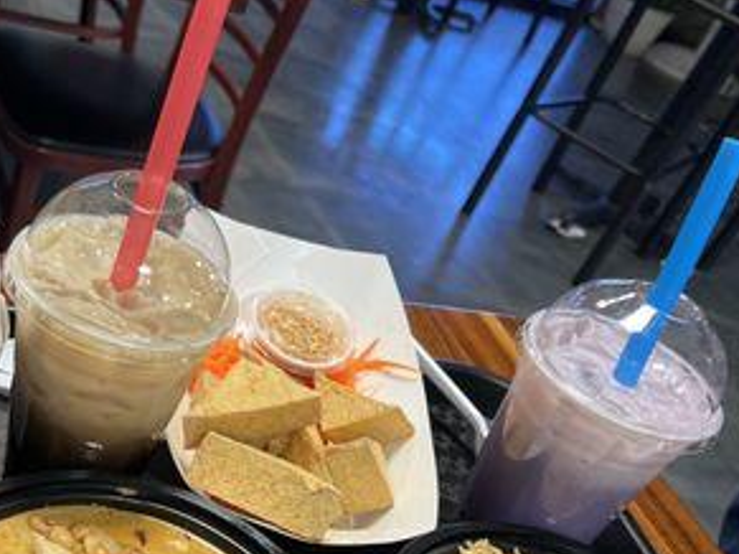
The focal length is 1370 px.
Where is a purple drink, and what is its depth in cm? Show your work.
Position in the image: (592, 412)
Opposite edges: (491, 519), (697, 308)
Size in pixels = √((697 − 491)² + (519 − 308)²) = 295 px
Actual size ≈ 13.8 cm
Depth = focal length × actual size ÷ size in pixels = 1370 × 13.8 ÷ 295 = 64.1 cm
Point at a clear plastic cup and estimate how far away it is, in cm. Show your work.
Position in the image: (105, 329)
Opposite edges: (64, 466), (173, 184)
Size in pixels = √((173 − 64)² + (466 − 184)²) = 302 px
Actual size ≈ 12.8 cm
Depth = focal length × actual size ÷ size in pixels = 1370 × 12.8 ÷ 302 = 58.1 cm
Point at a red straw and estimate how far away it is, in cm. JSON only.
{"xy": [171, 128], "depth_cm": 52.0}
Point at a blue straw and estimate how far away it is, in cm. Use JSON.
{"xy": [684, 255], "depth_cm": 58.4}
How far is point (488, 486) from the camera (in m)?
0.682
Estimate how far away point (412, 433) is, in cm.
66.8
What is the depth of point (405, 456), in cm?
66.3
